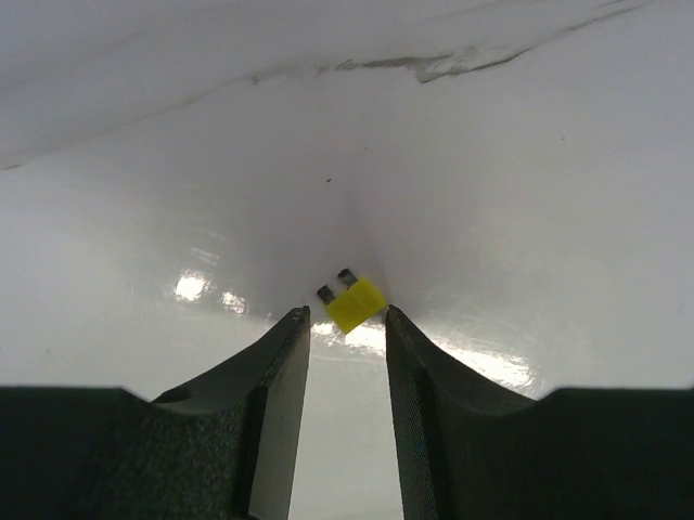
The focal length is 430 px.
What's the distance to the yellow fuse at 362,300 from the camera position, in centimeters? Approximately 15.1 cm.
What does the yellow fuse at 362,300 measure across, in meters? Approximately 0.013 m.
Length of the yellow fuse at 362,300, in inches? Approximately 0.8 in.
